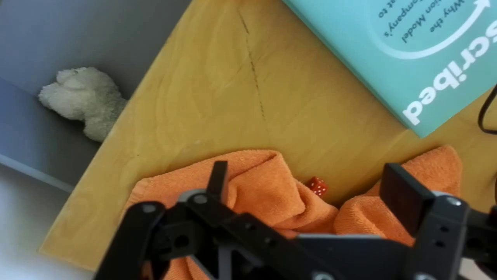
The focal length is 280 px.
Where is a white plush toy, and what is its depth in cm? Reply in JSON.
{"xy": [83, 97], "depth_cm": 41.2}
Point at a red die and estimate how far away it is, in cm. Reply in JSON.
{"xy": [316, 185], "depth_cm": 32.7}
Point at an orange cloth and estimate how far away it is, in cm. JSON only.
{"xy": [266, 193], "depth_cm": 30.1}
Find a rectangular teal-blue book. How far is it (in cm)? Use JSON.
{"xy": [414, 46], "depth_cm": 25.4}
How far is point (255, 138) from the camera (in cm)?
30.2
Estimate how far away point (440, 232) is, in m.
0.089
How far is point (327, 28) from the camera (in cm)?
23.7
